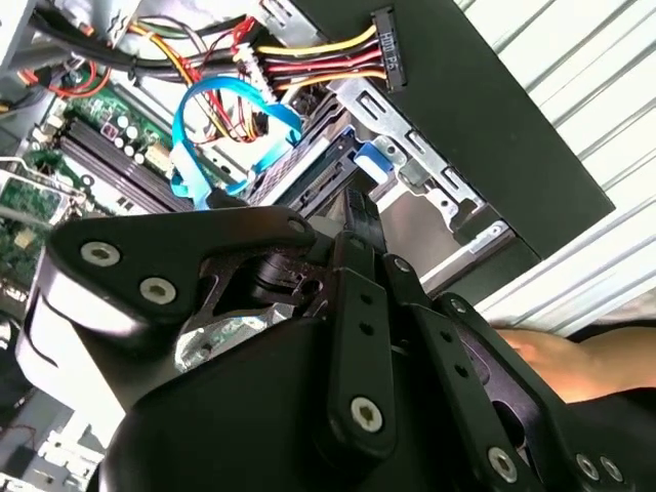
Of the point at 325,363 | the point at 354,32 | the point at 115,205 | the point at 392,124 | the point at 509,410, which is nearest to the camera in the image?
the point at 325,363

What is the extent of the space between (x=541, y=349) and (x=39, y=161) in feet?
1.668

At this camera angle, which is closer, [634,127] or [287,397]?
[287,397]

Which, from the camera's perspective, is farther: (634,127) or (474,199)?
(634,127)

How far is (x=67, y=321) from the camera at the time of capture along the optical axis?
6.7cm

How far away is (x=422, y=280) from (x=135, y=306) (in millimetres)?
156

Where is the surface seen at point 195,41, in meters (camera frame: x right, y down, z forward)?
(-0.087, -0.135, 0.267)

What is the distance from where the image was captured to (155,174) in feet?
1.095

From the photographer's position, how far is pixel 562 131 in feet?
1.079

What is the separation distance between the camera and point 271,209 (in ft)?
0.380

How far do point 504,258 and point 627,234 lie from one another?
10.86 inches

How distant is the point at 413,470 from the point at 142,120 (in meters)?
0.325

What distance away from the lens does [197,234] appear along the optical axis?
0.296 ft

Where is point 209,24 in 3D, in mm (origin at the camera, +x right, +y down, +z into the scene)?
(-84, -158, 289)

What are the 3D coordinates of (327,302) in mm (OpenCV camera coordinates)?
(0, 14, 95)

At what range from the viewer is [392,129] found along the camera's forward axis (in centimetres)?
15.9

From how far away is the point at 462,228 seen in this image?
0.182 m

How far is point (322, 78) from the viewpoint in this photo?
0.468ft

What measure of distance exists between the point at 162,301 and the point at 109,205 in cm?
33.5

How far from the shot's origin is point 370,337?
0.082 metres

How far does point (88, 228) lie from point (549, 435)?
10.4 centimetres

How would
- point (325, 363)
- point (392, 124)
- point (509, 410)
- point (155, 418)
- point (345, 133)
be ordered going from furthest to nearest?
point (345, 133)
point (392, 124)
point (509, 410)
point (325, 363)
point (155, 418)

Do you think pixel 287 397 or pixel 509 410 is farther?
pixel 509 410
